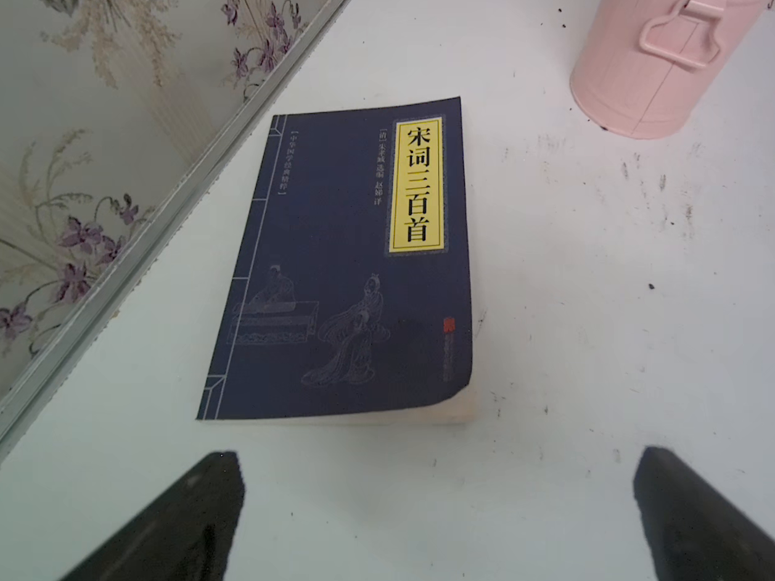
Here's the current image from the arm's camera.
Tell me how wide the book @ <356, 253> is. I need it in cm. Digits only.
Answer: 13.1
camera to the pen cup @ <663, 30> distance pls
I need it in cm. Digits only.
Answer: 23.2
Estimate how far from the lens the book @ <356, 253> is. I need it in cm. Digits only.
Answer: 23.0
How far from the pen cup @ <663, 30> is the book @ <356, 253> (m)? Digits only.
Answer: 0.207
